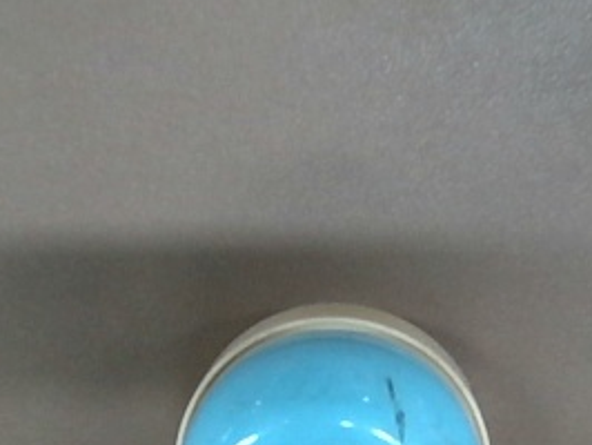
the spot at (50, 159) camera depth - 0.18 m
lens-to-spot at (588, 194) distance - 0.17 m
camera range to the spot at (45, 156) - 0.18 m
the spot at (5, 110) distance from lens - 0.18 m
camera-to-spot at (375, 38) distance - 0.17 m
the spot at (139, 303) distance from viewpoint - 0.18 m
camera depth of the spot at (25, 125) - 0.18 m
